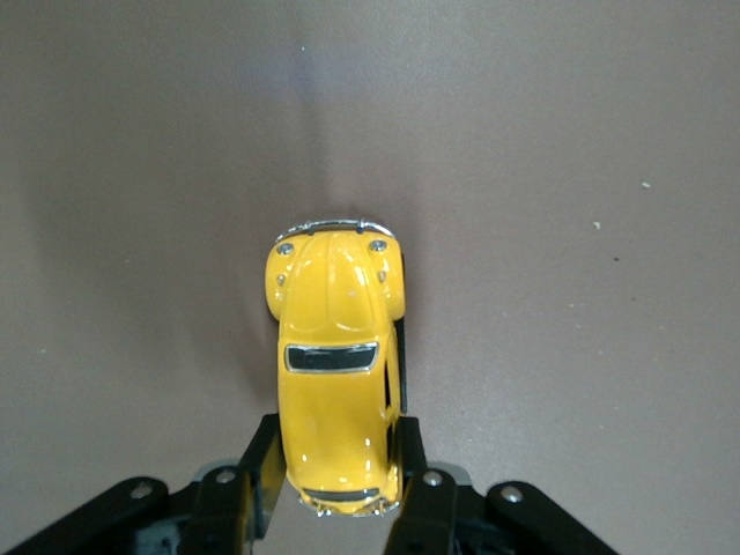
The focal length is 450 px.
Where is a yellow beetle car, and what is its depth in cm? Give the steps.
Pixel: (335, 295)
Edge pixels: (334, 220), (337, 512)
Span in the image = √((337 − 334)² + (512 − 220)²) = 292 px
Actual span ≈ 9.6 cm
Distance from the camera = focal length × actual span / span in the image = 450 × 9.6 / 292 = 14.8 cm
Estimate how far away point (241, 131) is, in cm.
15.4
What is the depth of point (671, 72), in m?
0.16
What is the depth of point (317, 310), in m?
0.14
